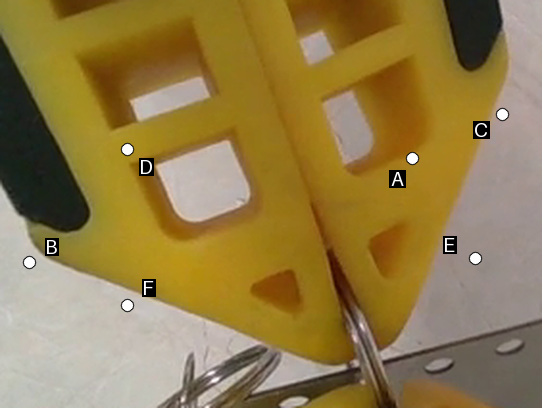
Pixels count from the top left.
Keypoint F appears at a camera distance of 308 mm.
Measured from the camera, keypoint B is 316 mm away.
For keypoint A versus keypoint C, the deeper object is keypoint C.
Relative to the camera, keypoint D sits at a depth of 71 mm.
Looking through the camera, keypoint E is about 334 mm away.
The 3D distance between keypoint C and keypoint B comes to 242 mm.
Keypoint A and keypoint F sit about 244 mm from each other.
